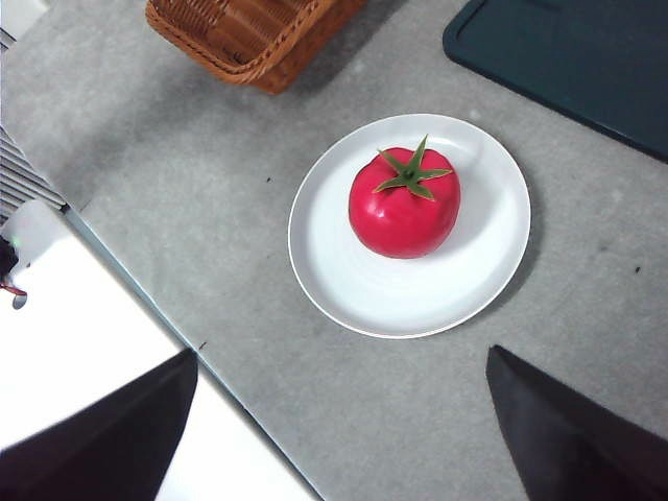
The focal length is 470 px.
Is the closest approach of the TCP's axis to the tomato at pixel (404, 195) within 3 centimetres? No
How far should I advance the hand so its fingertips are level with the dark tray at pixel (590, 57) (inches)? 12 inches
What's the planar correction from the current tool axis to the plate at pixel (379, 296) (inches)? Right 1 inch and down 4 inches
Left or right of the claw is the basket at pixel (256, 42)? Left
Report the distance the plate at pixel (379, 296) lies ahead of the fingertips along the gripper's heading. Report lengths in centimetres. 22 centimetres
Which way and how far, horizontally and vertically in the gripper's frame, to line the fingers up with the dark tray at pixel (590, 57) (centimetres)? Right 19 centimetres and up 8 centimetres
